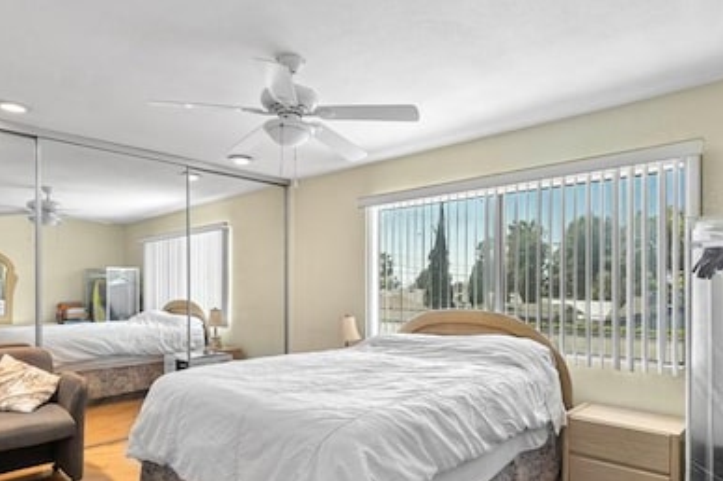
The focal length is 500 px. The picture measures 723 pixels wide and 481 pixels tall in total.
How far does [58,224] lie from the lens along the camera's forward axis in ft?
12.7

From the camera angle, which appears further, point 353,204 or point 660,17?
point 353,204

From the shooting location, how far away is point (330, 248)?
5.15 meters

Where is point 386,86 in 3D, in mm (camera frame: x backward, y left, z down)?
(-3115, -148, -912)

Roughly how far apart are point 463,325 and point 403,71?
1933 mm

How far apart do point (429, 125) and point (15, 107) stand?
2858 millimetres

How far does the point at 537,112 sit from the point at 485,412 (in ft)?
7.09

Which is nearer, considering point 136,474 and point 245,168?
point 136,474

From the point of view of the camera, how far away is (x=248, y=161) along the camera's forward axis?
4.64m

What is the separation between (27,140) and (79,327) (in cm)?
147

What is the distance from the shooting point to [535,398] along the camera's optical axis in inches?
110

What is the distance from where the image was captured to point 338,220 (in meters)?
5.12

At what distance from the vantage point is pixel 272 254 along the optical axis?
218 inches

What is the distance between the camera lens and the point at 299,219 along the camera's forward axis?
552 centimetres

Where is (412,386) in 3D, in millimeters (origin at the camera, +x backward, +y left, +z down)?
(-2408, -253, 737)

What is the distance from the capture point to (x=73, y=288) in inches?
154

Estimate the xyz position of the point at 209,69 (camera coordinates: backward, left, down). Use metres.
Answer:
(-2.82, 0.84, -0.92)

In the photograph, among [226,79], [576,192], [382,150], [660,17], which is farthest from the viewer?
[382,150]

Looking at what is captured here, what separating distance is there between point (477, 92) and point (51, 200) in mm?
3255

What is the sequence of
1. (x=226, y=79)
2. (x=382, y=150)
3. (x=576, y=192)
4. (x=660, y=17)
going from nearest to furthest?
(x=660, y=17)
(x=226, y=79)
(x=576, y=192)
(x=382, y=150)

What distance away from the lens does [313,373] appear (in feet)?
9.07

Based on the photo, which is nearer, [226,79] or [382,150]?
[226,79]

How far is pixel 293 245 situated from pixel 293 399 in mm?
3473
